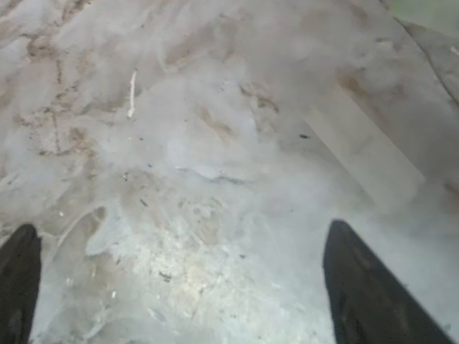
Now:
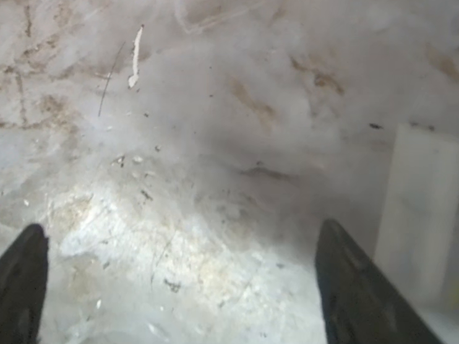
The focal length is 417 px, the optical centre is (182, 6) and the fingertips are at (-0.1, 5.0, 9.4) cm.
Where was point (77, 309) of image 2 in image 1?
[98, 299]
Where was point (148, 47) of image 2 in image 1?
[140, 85]
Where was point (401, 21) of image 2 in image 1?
[317, 51]
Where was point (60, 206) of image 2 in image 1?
[84, 215]
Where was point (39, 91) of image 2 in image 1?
[68, 125]
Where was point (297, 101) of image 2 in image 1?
[246, 120]
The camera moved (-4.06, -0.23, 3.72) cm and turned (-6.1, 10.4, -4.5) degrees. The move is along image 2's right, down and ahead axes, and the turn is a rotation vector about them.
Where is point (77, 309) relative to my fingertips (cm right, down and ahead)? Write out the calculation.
Match in image 1: (98, 299)
Lens distortion: small
Corrected for the turn = (98, 299) rotated by (6.1, -10.4, 4.5) degrees = (2, 241)
Shift in x = 2 − 77 = -75 px
Pixels from centre = 2 − 182 = -180 px
Depth = (focal length × move right − pixels from centre × move ahead) ÷ shift = (417 × (-4.06) − (-180) × 3.72) ÷ (-75) = (-1693.02 − (-669.6)) ÷ (-75) = -1023.42 ÷ (-75) = 13.6 cm
Right of the camera ≈ -3.4 cm
Down from the camera ≈ 9.3 cm
Offset = (right, down, depth) − fingertips = (-3.4, 9.3, 13.6) − (-0.1, 5.0, 9.4) = (-3.3, 4.3, 4.2) cm
Is that point where the fingertips would close? no
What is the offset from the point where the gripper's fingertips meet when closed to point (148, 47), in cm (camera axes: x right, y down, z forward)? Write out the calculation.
Match in image 1: (140, 85)
Lens distortion: small
Corrected for the turn = (140, 85) rotated by (6.1, -10.4, 4.5) degrees = (58, 35)
Shift in x = 58 − 148 = -90 px
Pixels from centre = 58 − 182 = -124 px
Depth = (focal length × move right − pixels from centre × move ahead) ÷ shift = (417 × (-4.06) − (-124) × 3.72) ÷ (-90) = (-1693.02 − (-461.28)) ÷ (-90) = -1231.74 ÷ (-90) = 13.7 cm
Right of the camera = (x − centre x) × depth ÷ focal length = (148 − 182) × 13.7 ÷ 417 = -1.1 cm
Down from the camera = (y − centre y) × depth ÷ focal length = (47 − 6) × 13.7 ÷ 417 = 1.3 cm
Offset = (right, down, depth) − fingertips = (-1.1, 1.3, 13.7) − (-0.1, 5.0, 9.4) = (-1.0, -3.7, 4.3) cm
Is that point where the fingertips would close? no
